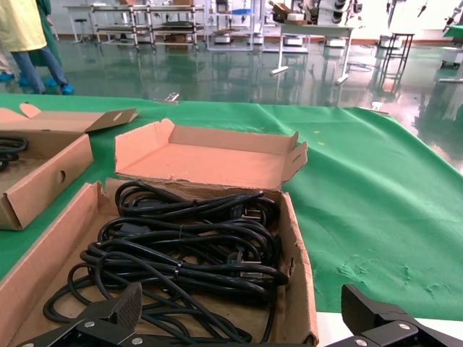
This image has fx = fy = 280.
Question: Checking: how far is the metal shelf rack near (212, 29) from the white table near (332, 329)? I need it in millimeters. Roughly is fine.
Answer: 5513 millimetres

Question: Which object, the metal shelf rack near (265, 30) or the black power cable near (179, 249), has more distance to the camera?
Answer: the metal shelf rack

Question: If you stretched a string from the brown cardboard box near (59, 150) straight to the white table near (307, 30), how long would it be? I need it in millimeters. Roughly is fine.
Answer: 3028 millimetres

